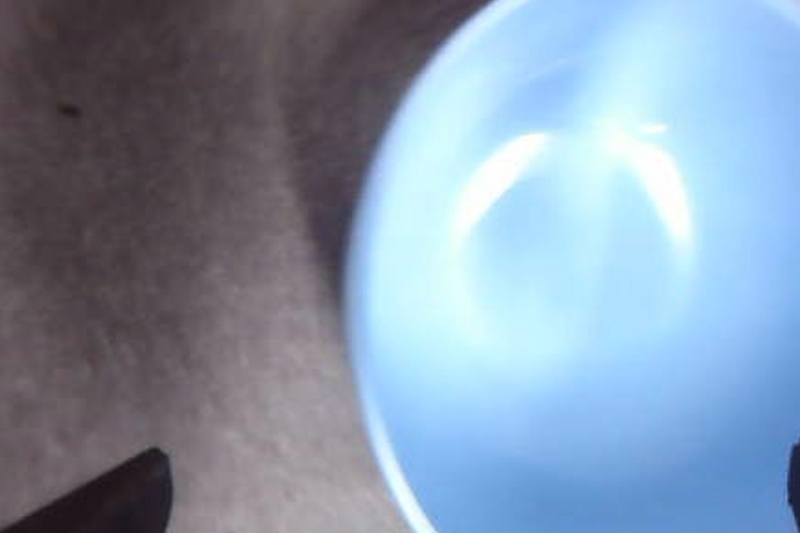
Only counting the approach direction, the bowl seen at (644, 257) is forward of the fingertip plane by 0.10 metres.
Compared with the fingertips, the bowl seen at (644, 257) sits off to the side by 0.04 metres to the right.
